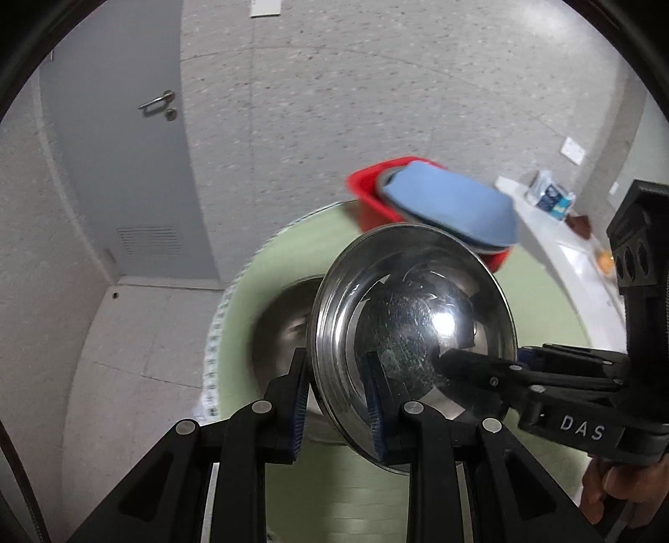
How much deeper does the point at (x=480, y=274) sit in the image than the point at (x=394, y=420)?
9.5cm farther.
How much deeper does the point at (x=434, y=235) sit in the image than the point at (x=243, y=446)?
10.2cm farther.
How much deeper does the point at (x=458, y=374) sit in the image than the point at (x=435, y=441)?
9.0cm farther.
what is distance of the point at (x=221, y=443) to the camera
Roughly 6.5cm.
